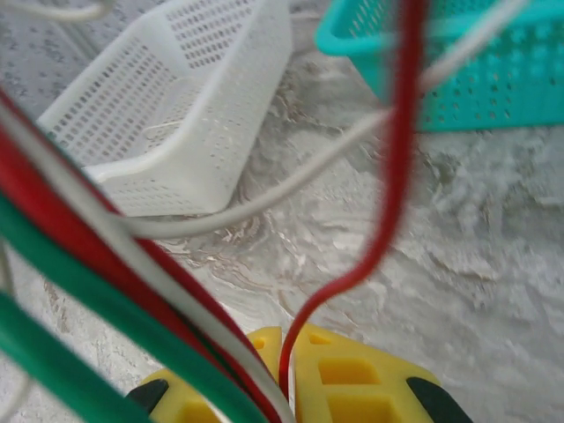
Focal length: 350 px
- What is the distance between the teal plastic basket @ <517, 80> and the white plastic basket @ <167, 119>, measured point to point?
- 0.416 m
